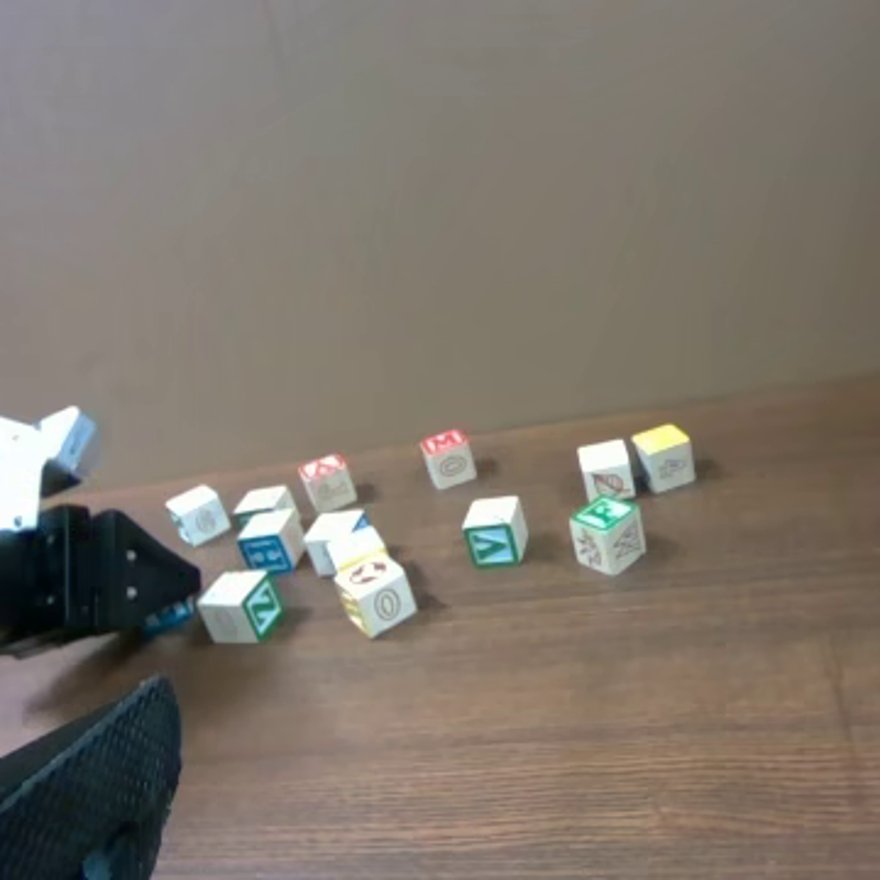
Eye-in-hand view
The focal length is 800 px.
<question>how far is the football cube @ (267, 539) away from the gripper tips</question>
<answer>449 mm</answer>
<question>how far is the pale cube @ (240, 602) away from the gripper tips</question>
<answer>386 mm</answer>
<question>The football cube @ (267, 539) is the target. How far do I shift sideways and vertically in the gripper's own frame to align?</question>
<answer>189 mm left, 195 mm down</answer>
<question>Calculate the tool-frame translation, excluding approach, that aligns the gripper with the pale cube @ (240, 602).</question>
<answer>178 mm left, 191 mm down</answer>
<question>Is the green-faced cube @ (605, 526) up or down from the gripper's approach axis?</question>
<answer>down</answer>
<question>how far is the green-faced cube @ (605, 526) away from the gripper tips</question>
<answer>337 mm</answer>
